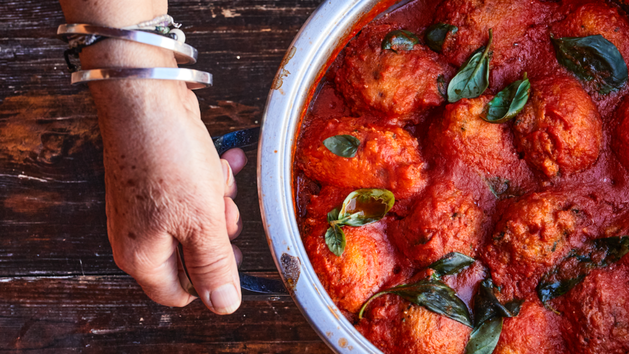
Q1. More than 50 centimetres between the camera and the pot handle at (246, 279)?
A1. No

Q2. Depth to the silver bangle bracelet at (147, 73), please. [cm] Reply in plain English.
A2. Estimated at 21.1 centimetres.

Q3. Distance of the meatball at (370, 158) from the lens in cm? Reply in plain English.
A3. The depth is 24.7 centimetres.

Q4. How far does the camera sit from the basil sprig at (435, 289) in cm? Reply in plain English.
A4. 23.8 centimetres.

Q5. In this image, which is closer: pixel (600, 170) or pixel (45, 163)? Reply in plain English.
A5. Pixel (600, 170) is closest.

Q6. Guess how far pixel (599, 10) is from the lens. [cm] Reply in plain English.
A6. Somewhere near 24.5 centimetres.

Q7. What's the depth to pixel (61, 267) in cm? Reply in plain English.
A7. I'd say 36.7 centimetres.

